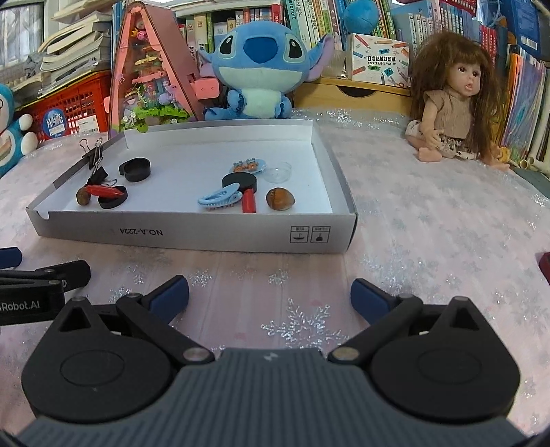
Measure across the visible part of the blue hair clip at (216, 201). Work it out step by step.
Actual size: about 3.5 cm
Opposite edges: (203, 207), (239, 191)
Size in pixels = sqrt((239 - 203)^2 + (207 - 191)^2) = 39 px
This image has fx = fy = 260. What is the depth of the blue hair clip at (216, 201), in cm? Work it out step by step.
Distance = focal length * actual size / size in pixels = 260 * 3.5 / 39 = 23.3 cm
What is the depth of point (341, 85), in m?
0.418
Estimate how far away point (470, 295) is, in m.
0.142
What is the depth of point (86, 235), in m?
0.177
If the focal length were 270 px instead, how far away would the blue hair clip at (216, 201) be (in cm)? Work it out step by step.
Distance = focal length * actual size / size in pixels = 270 * 3.5 / 39 = 24.2 cm
